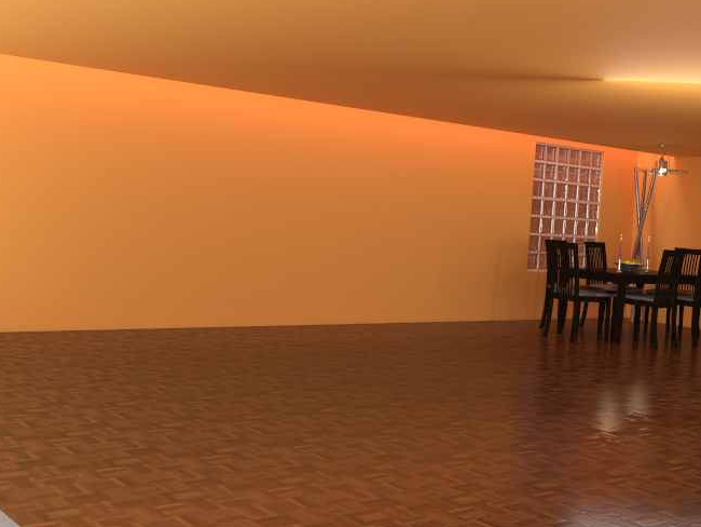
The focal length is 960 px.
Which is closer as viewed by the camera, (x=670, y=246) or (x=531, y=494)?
(x=531, y=494)

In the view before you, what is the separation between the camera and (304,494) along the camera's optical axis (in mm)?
3209

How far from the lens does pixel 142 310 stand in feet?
22.0

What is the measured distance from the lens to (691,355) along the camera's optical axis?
7653 millimetres

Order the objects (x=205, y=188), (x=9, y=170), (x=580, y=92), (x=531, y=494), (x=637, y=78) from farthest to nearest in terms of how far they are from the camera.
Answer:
(x=205, y=188), (x=9, y=170), (x=580, y=92), (x=637, y=78), (x=531, y=494)

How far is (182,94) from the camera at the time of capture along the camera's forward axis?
6.74 meters

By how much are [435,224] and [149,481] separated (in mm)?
5596

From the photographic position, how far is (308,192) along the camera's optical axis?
7.56 meters

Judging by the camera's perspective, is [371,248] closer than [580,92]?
No

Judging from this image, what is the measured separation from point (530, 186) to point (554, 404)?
442 cm

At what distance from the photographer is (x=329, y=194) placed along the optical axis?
303 inches

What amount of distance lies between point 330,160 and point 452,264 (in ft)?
5.55

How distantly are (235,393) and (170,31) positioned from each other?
1780 millimetres

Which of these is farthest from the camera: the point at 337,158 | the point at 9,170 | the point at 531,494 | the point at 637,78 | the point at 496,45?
the point at 337,158

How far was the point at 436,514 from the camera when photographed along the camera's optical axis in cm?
312

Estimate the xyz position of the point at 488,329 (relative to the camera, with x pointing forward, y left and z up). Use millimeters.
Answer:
(8313, -1169, -562)

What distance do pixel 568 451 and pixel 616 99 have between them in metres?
2.54

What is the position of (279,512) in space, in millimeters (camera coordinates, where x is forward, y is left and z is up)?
(2997, 220, -768)

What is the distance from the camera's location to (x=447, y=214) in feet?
28.2

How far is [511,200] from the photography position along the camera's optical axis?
9.13 metres

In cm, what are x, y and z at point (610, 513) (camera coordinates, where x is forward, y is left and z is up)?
(331, -86, -83)

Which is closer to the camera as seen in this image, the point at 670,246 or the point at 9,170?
the point at 9,170

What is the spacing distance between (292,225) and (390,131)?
1275mm
